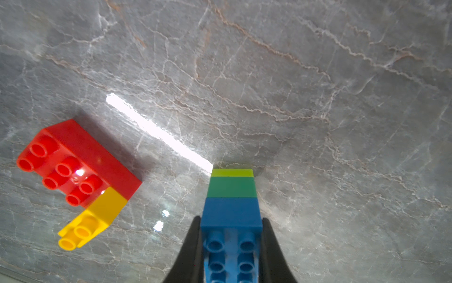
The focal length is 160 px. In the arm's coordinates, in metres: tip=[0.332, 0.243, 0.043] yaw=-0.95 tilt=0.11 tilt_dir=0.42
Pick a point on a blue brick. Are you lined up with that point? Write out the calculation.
Blue brick: at (231, 210)
Going straight down, the gripper lands at: (230, 228)
Gap right in the picture ≈ 0.000 m
Gap up in the picture ≈ 0.014 m
Picture right, in the arm's axes = (cos(yaw), sin(yaw)) = (cos(-0.95), sin(-0.95)) = (0.582, -0.813)
Picture up, in the arm's axes = (-sin(yaw), cos(yaw)) = (0.813, 0.582)
Move = gap right · picture right + gap up · picture up = 0.000 · (0.582, -0.813) + 0.014 · (0.813, 0.582) = (0.011, 0.008) m
Goal = tip + move = (0.332, 0.243) + (0.011, 0.008) = (0.343, 0.251) m
Distance to move = √(0.011² + 0.008²) = 0.014 m
Lined up (within 0.02 m)? 0.014 < 0.02, so yes
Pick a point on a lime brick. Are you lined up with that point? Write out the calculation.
Lime brick: at (232, 172)
Going straight down, the gripper lands at: (230, 228)
Gap right in the picture ≈ 0.002 m
Gap up in the picture ≈ 0.017 m
Picture right, in the arm's axes = (cos(yaw), sin(yaw)) = (cos(-0.95), sin(-0.95)) = (0.582, -0.813)
Picture up, in the arm's axes = (-sin(yaw), cos(yaw)) = (0.813, 0.582)
Move = gap right · picture right + gap up · picture up = 0.002 · (0.582, -0.813) + 0.017 · (0.813, 0.582) = (0.015, 0.008) m
Goal = tip + move = (0.332, 0.243) + (0.015, 0.008) = (0.347, 0.251) m
Distance to move = √(0.015² + 0.008²) = 0.017 m
Lined up (within 0.02 m)? 0.017 < 0.02, so yes
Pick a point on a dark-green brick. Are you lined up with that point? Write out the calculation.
Dark-green brick: at (231, 187)
Going straight down, the gripper lands at: (230, 228)
Gap right in the picture ≈ 0.000 m
Gap up in the picture ≈ 0.016 m
Picture right, in the arm's axes = (cos(yaw), sin(yaw)) = (cos(-0.95), sin(-0.95)) = (0.582, -0.813)
Picture up, in the arm's axes = (-sin(yaw), cos(yaw)) = (0.813, 0.582)
Move = gap right · picture right + gap up · picture up = 0.000 · (0.582, -0.813) + 0.016 · (0.813, 0.582) = (0.013, 0.009) m
Goal = tip + move = (0.332, 0.243) + (0.013, 0.009) = (0.345, 0.252) m
Distance to move = √(0.013² + 0.009²) = 0.016 m
Lined up (within 0.02 m)? 0.016 < 0.02, so yes
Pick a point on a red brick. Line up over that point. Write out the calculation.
Red brick: at (73, 159)
Going straight down, the gripper lands at: (230, 228)
Gap right in the picture ≈ -0.100 m
Gap up in the picture ≈ 0.032 m
Picture right, in the arm's axes = (cos(yaw), sin(yaw)) = (cos(-0.95), sin(-0.95)) = (0.582, -0.813)
Picture up, in the arm's axes = (-sin(yaw), cos(yaw)) = (0.813, 0.582)
Move = gap right · picture right + gap up · picture up = -0.100 · (0.582, -0.813) + 0.032 · (0.813, 0.582) = (-0.032, 0.100) m
Goal = tip + move = (0.332, 0.243) + (-0.032, 0.100) = (0.300, 0.343) m
Distance to move = √((-0.032)² + 0.100²) = 0.105 m
Lined up before the move (within 0.02 m)? 0.105 ≥ 0.02, so no
